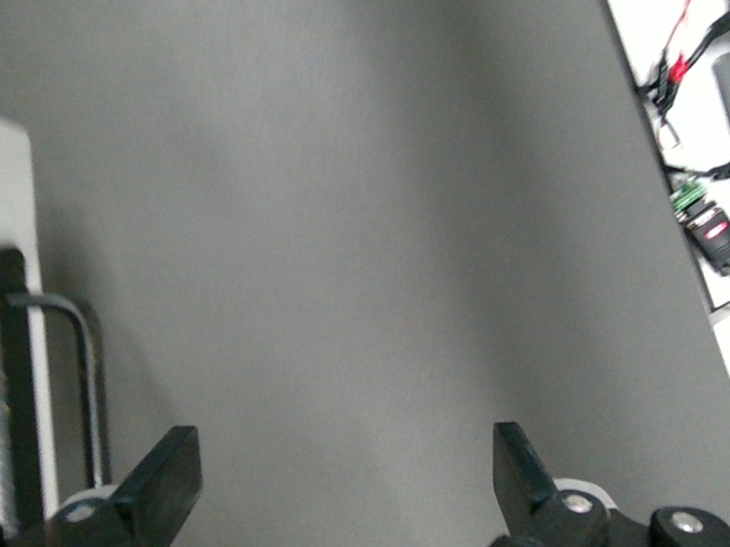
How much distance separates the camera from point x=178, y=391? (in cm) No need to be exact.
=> Looks like 37 cm.
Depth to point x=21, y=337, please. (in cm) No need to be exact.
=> The camera is 23 cm from point x=21, y=337.
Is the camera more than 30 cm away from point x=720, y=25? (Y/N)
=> Y
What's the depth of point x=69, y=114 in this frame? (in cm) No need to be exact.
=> Looks like 34 cm.
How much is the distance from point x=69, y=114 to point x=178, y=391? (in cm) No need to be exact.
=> 21 cm or so.
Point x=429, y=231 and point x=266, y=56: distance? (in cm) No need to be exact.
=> About 18 cm.
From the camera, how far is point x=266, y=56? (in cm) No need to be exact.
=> Point x=266, y=56 sits about 36 cm away.
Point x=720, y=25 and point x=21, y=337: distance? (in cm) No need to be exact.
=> ~55 cm
